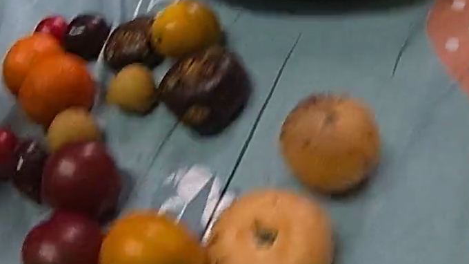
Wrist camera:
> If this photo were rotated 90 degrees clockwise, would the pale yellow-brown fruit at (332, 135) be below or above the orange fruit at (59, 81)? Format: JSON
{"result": "below"}
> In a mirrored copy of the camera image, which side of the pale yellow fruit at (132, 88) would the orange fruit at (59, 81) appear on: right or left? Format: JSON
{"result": "right"}
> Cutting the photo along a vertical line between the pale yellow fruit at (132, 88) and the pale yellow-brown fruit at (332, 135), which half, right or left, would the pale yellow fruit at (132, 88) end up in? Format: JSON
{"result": "left"}
